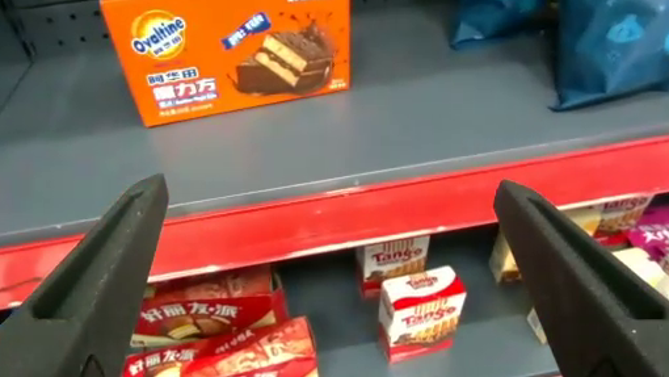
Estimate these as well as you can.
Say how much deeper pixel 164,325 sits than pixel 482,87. 0.23 meters
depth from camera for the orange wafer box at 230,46 0.33 meters
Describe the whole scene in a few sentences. Two dark gripper fingers reach in from the sides in front of grey store shelves, the upper one with a red front edge. An orange Ovaltine box and some blue packages sit on the upper shelf. Below are red snack packages on the left, Tango boxes in the middle, and more packages on the right.
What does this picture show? It shows a gripper in front of grey shelves holding packaged snacks, including an orange Ovaltine box and red and white Tango boxes.
